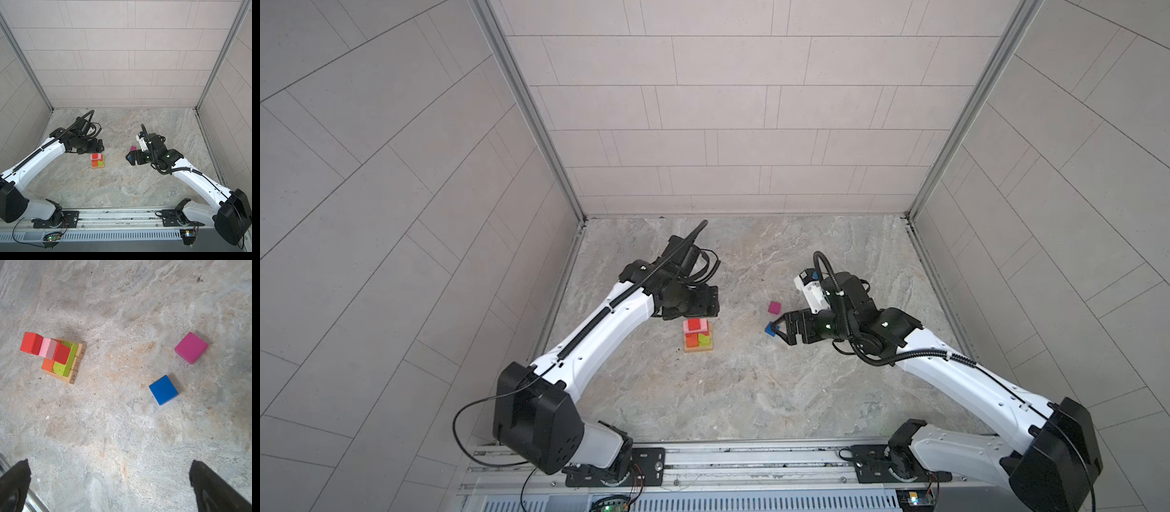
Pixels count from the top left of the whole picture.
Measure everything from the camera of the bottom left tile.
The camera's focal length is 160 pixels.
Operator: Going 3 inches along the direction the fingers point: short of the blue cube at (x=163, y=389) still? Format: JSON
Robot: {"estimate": true}
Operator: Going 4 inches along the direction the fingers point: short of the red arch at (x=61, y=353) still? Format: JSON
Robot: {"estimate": true}
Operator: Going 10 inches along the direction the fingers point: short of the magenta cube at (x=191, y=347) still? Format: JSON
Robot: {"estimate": false}
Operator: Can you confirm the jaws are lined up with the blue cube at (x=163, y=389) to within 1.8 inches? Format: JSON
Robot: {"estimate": false}
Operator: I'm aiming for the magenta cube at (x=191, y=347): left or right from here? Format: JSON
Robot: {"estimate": "right"}
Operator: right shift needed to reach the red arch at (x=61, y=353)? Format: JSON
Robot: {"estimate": false}
